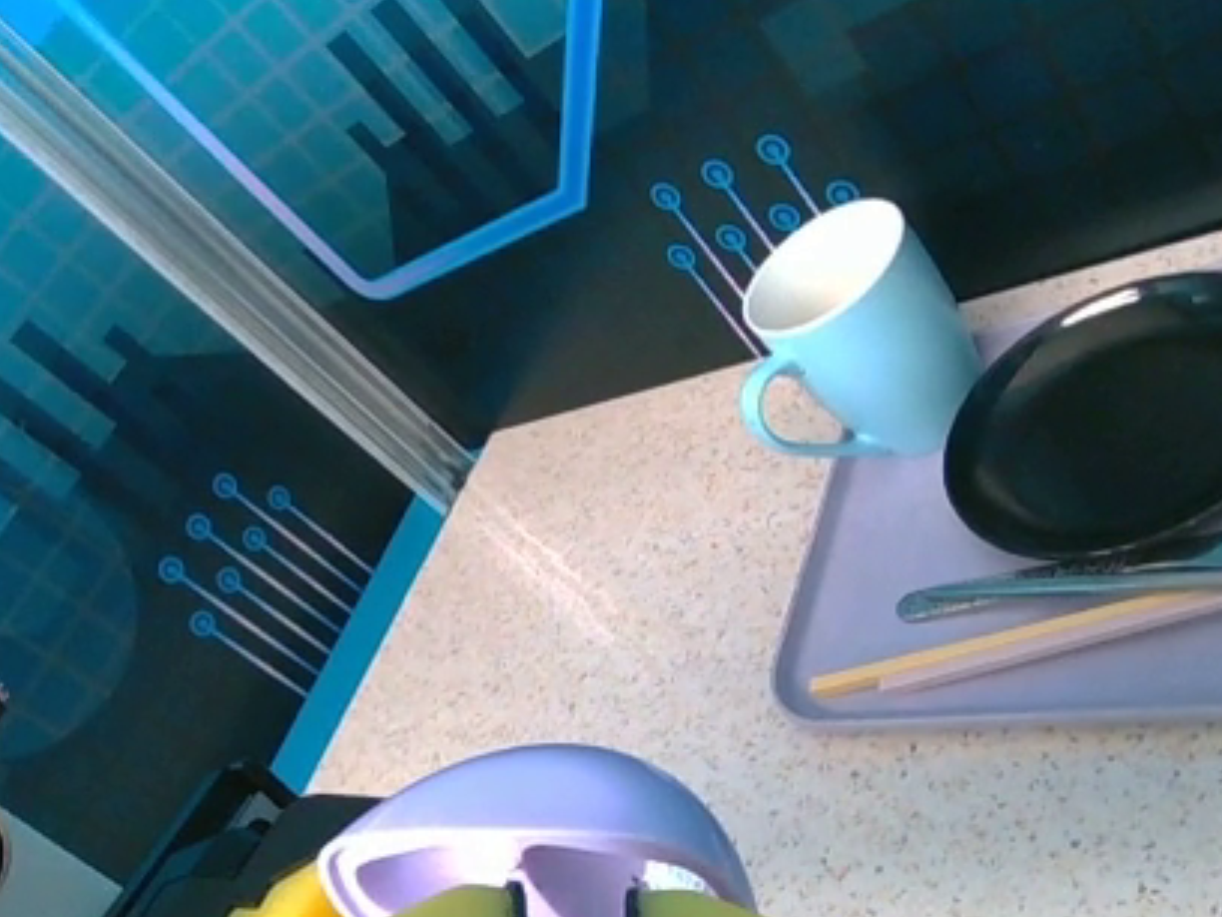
<question>What would you say the width of the pale blue mug is (centimeters)?</question>
<answer>9.8 cm.</answer>
<question>From the camera, how far is the black dish (centimeters)?</question>
<answer>47.8 cm.</answer>
